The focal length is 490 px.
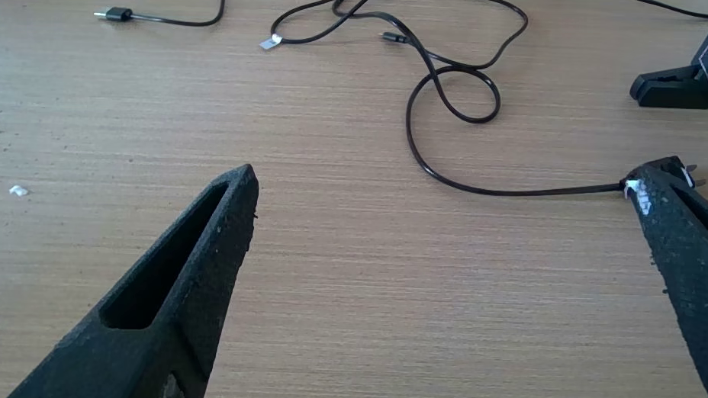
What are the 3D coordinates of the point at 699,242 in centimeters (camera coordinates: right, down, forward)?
(6.4, 0.8, 8.5)

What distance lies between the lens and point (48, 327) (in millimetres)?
294

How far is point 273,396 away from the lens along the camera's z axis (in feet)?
0.867

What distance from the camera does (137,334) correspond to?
7.3 cm

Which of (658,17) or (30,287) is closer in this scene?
(30,287)

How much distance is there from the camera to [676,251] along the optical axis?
93 mm

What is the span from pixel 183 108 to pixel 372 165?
0.154 m

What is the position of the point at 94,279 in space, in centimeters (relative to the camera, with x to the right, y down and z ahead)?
(-15.2, 4.7, 30.9)

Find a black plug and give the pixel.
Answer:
[670,168]

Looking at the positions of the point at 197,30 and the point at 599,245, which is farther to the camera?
the point at 197,30

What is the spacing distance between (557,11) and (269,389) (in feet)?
1.307

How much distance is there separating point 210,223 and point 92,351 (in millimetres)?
30

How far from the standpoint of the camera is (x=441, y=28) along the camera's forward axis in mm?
434

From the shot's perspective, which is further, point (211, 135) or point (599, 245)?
point (211, 135)

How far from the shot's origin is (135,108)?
0.393m

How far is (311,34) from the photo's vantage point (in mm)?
435

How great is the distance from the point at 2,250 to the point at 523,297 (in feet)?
1.036

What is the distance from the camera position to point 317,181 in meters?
0.343
